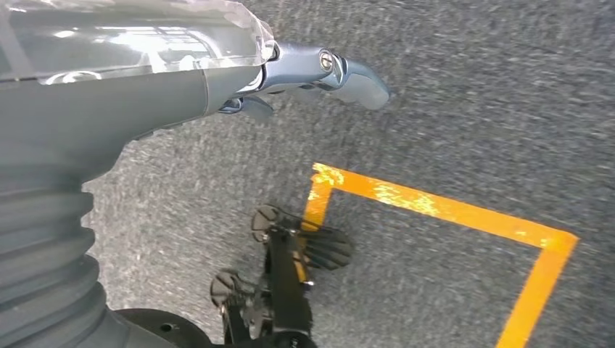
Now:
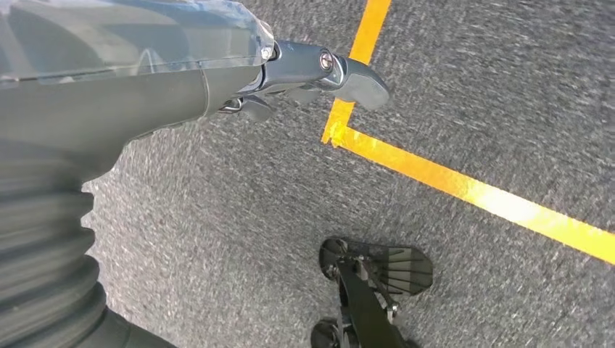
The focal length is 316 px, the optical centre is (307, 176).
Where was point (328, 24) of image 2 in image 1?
out of view
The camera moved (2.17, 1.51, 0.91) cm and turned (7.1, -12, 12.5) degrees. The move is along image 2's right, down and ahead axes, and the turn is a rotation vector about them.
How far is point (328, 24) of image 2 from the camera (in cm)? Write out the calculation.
In image 1: out of view, so can't triangulate
Estimated depth ~ 44.8 cm
